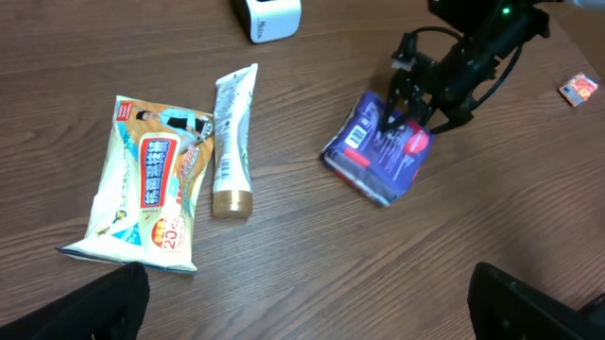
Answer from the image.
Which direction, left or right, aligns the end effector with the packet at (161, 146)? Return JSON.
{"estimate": "left"}
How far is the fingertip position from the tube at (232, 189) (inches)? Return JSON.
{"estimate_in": 10.9}
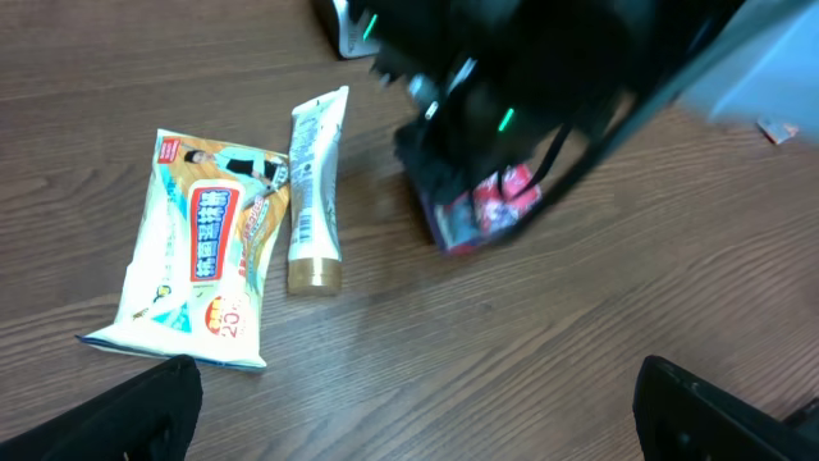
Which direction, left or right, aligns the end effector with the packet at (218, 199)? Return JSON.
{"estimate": "left"}
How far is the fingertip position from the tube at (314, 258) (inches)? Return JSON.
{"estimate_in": 10.9}
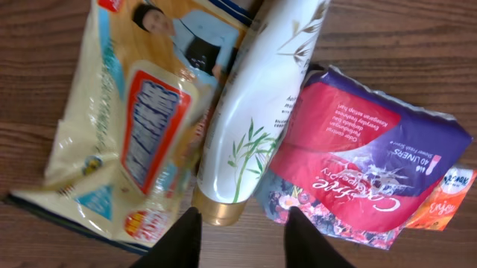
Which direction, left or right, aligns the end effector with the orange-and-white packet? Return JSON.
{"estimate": "right"}
